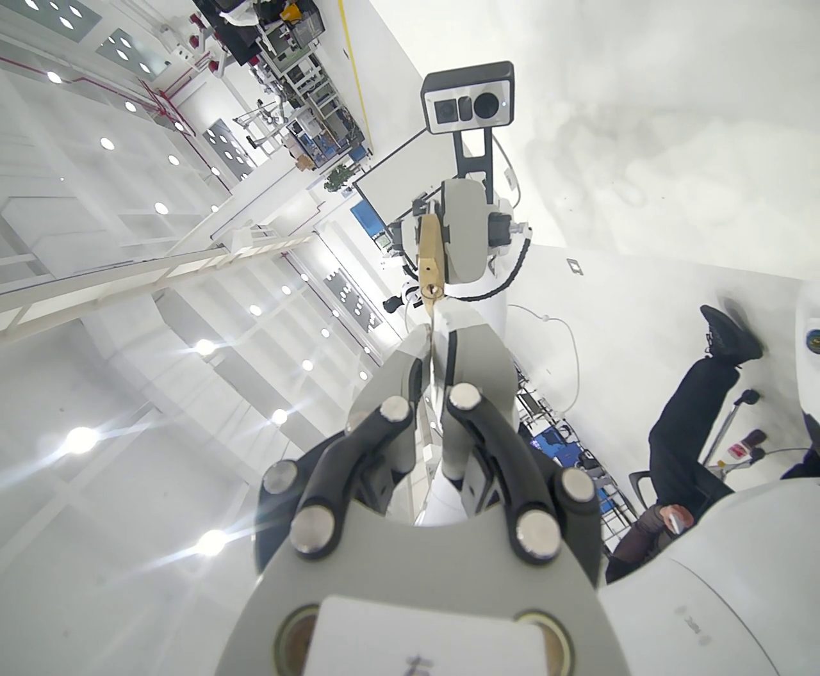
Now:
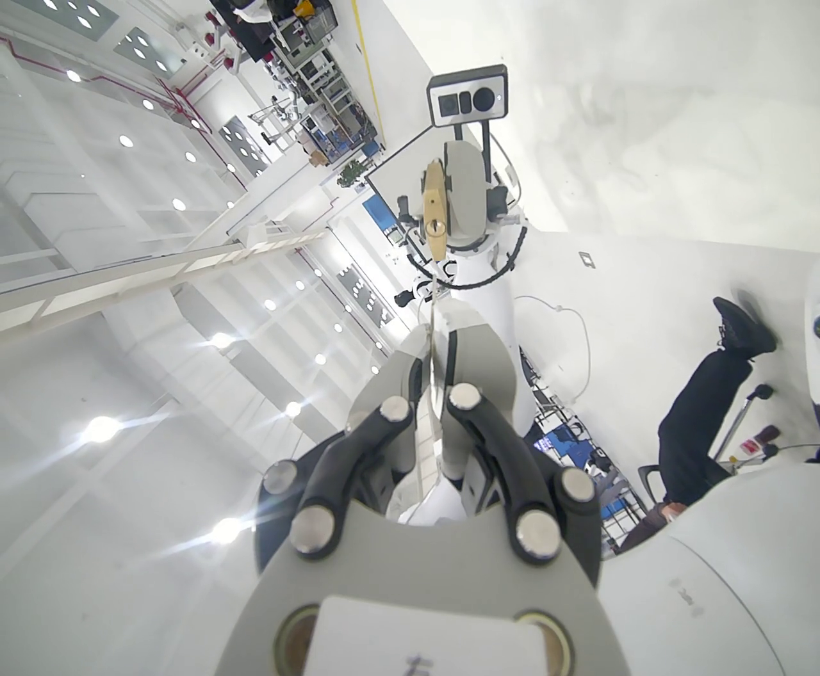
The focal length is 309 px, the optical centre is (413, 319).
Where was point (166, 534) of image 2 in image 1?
[149, 549]
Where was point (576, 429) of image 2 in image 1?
[564, 432]
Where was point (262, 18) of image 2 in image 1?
[248, 22]
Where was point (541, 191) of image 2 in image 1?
[536, 204]
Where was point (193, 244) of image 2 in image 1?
[176, 249]
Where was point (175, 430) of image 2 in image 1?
[157, 441]
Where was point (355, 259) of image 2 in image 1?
[342, 264]
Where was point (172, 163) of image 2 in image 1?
[155, 166]
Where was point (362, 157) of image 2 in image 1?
[350, 162]
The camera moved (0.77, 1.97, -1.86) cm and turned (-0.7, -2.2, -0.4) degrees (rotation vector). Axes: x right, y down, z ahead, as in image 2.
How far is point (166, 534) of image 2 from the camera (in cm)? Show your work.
In image 1: (149, 549)
Lens distortion: too large to triangulate
Depth by eye: about 267.7 cm
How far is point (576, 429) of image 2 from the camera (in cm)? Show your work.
In image 1: (564, 432)
Lens distortion: small
Corrected for the turn = (564, 432) rotated by (0.7, 2.2, 0.4) degrees = (577, 431)
Disparity in y = 431 - 429 = 2 px, too small to triangulate
Depth by eye: about 446.7 cm
